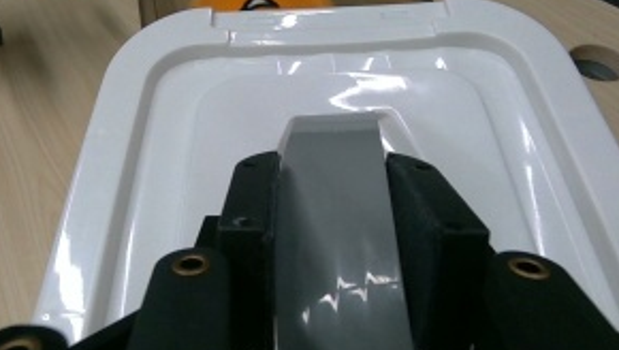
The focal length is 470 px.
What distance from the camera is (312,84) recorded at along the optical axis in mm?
173

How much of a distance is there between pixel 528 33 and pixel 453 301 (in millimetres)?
139

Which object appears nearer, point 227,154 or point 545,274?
point 545,274

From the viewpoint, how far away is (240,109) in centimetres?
16.7

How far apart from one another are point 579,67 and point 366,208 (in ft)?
1.407

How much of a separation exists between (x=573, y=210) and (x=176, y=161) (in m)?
0.122

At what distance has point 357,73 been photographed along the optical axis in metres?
0.175

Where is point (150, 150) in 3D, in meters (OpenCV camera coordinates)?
(-0.055, -0.009, 0.157)

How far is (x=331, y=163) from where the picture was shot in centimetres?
9.4

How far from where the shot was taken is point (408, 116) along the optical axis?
0.167 m

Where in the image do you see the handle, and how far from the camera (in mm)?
[336,220], 85 mm

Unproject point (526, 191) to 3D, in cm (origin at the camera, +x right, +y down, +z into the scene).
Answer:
(6.6, 0.5, 14.5)

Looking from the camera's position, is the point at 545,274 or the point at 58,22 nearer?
the point at 545,274

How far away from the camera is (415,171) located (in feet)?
0.297

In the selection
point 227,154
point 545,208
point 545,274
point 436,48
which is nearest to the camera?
point 545,274

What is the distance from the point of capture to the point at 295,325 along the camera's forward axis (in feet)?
0.249

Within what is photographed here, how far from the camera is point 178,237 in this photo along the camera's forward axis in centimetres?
13.4

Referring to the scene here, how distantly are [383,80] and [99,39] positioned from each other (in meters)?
0.403
